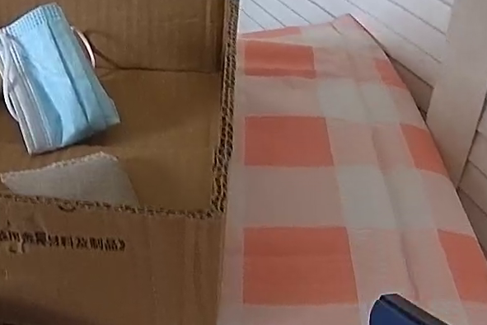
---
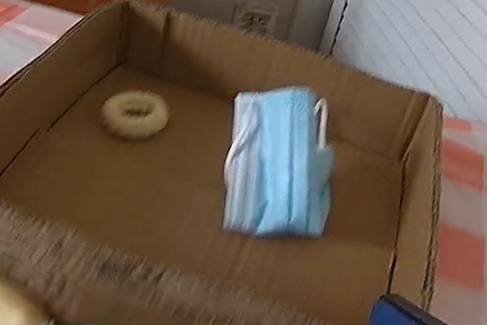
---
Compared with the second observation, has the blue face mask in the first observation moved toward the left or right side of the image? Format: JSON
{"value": "left"}
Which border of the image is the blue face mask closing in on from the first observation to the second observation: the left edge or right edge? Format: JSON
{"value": "right edge"}
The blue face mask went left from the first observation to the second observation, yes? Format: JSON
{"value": "no"}
